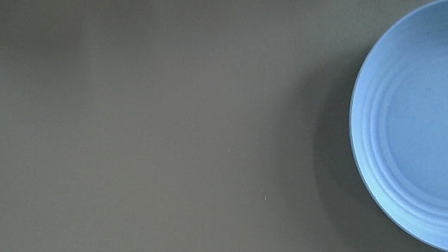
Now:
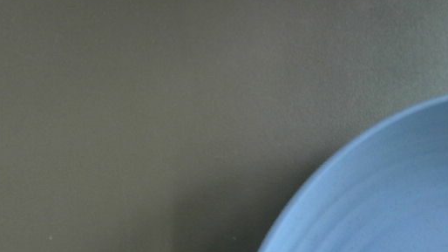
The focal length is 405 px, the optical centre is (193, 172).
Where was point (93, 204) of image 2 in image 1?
[282, 72]
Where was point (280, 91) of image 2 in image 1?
[356, 15]
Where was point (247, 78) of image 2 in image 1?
[341, 11]
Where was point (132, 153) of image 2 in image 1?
[295, 50]
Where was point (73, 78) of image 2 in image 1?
[267, 21]
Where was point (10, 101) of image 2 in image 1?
[243, 34]
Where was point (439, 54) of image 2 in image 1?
out of view
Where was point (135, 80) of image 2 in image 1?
[293, 19]
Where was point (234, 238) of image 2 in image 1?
[343, 81]
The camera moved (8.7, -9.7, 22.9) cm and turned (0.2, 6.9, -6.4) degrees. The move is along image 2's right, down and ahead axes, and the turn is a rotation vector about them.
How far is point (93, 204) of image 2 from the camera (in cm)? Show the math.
In image 1: (282, 72)
Lens distortion: small
Without the rotation = (282, 72) rotated by (-0.2, -6.9, 6.4) degrees = (242, 83)
Parallax in x = 242 - 93 = 149 px
Pixels from centre = 242 - 193 = 49 px
Depth = (focal length * move right - pixels from centre * move ahead) / parallax = (405 * 8.7 - 49 * 22.9) / 149 = (3523.5 - 1122.1) / 149 = 2401.4 / 149 = 16.1 cm
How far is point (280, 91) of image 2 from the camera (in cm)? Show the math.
In image 1: (356, 15)
Lens distortion: small
Without the rotation = (356, 15) rotated by (-0.2, -6.9, 6.4) degrees = (317, 39)
Parallax in y = 39 - 91 = -52 px
Pixels from centre = 39 - 172 = -133 px
Depth = (focal length * move down - pixels from centre * move ahead) / parallax = (405 * (-9.7) - (-133) * 22.9) / (-52) = (-3928.5 - (-3045.7)) / (-52) = -882.8 / (-52) = 17.0 cm
